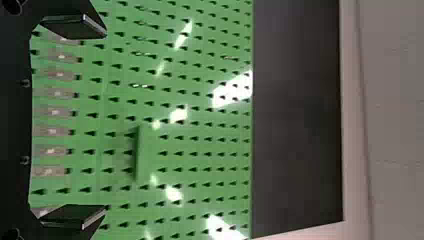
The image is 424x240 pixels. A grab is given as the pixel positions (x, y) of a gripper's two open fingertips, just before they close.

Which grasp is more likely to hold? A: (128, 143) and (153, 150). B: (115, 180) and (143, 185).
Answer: A

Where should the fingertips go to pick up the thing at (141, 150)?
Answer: [[132, 153], [149, 153]]

